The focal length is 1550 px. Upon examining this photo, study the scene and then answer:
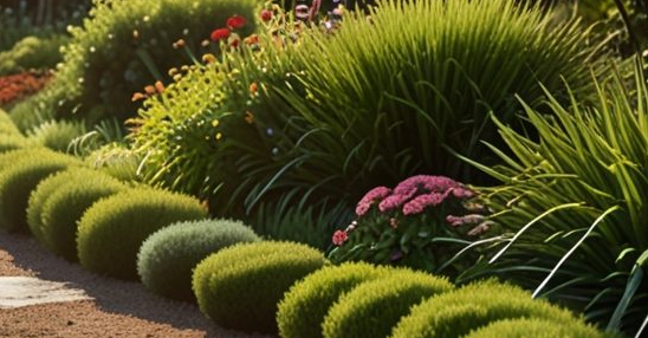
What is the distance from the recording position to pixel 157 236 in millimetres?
7431

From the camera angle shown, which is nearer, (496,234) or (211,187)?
(496,234)

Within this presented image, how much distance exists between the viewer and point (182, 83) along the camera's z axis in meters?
9.33

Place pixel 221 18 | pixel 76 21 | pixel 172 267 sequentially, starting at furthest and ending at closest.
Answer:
pixel 76 21 > pixel 221 18 > pixel 172 267

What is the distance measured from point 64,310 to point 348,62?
6.18 ft

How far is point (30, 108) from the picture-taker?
1358cm

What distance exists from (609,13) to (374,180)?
13.5 feet

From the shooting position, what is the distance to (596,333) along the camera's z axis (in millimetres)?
5052

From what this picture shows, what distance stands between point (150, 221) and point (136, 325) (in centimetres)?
116

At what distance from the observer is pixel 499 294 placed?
5501 millimetres

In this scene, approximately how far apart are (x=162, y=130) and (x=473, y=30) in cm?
206

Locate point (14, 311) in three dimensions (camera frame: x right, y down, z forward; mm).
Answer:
(-1412, 651, 7062)

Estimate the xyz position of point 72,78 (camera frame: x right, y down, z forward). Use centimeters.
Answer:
(-207, -74, 1272)

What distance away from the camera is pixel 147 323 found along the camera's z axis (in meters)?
6.87

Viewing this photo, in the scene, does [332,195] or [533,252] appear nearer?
[533,252]

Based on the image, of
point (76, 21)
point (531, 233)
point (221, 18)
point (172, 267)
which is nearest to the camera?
point (531, 233)

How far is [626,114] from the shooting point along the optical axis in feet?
20.1

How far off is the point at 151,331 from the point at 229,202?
1610 millimetres

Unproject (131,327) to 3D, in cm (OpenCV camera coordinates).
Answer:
(-84, 69, 675)

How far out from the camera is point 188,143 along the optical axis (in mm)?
8537

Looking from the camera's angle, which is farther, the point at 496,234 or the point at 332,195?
the point at 332,195

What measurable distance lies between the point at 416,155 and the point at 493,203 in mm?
1321

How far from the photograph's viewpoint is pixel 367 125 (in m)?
7.68
